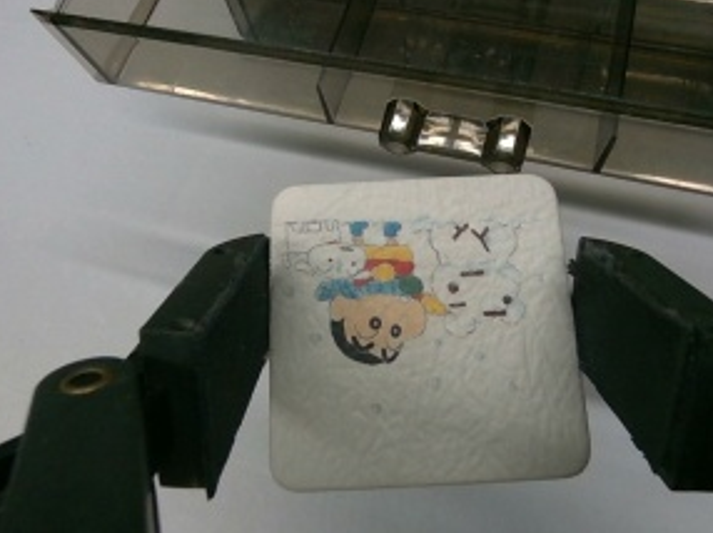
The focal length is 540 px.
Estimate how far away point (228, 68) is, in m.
0.14
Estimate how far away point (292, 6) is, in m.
0.23
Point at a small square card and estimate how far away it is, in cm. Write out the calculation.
Position in the image: (425, 382)
Edge pixels: (416, 180), (431, 483)
Size in pixels = sqrt((431 - 416)^2 + (483 - 180)^2) = 303 px
True size ≈ 5.1 cm
Distance = focal length * true size / size in pixels = 540 * 5.1 / 303 = 9.1 cm
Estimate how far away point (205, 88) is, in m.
0.15
